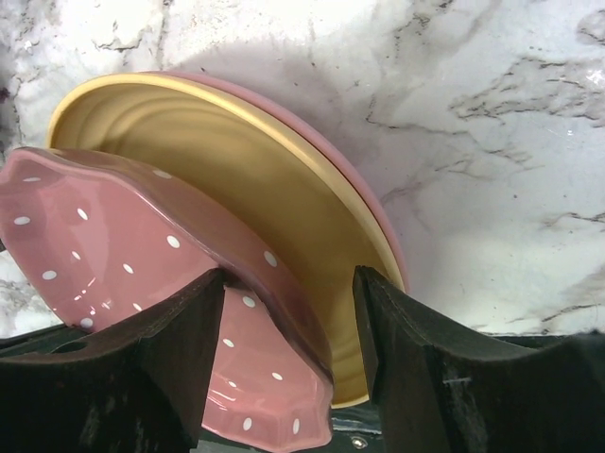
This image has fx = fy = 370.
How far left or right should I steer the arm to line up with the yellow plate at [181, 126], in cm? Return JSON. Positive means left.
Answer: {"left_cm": 4.8}
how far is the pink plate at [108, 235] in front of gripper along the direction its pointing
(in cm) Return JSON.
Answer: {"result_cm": 3.2}
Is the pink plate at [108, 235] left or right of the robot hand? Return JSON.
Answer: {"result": "left"}
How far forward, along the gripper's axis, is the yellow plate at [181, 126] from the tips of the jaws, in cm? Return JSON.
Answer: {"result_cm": 5.7}
